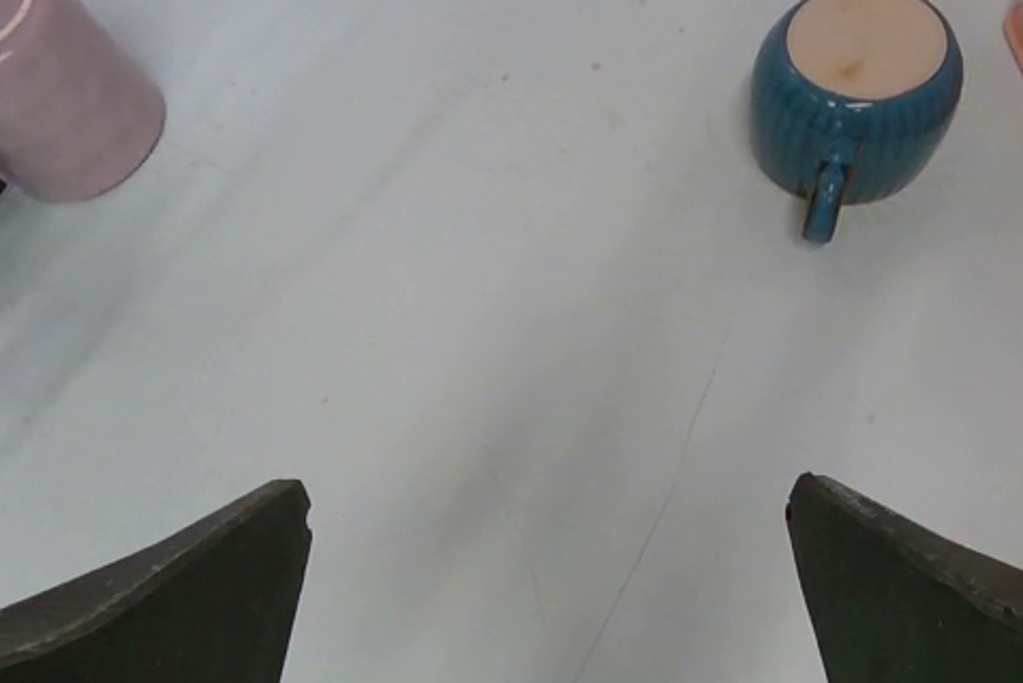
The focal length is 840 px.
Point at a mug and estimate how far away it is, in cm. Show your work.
Pixel: (859, 67)
Edges: (791, 11), (911, 178)
Size in pixels = √((911 − 791)² + (178 − 11)²) = 206 px
Actual size ≈ 8.6 cm
Distance = focal length × actual size / size in pixels = 840 × 8.6 / 206 = 35.1 cm
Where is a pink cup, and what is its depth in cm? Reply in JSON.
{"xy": [3, 50], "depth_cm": 35.7}
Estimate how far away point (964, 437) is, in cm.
33.0
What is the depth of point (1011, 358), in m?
0.340
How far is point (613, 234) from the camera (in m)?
0.386
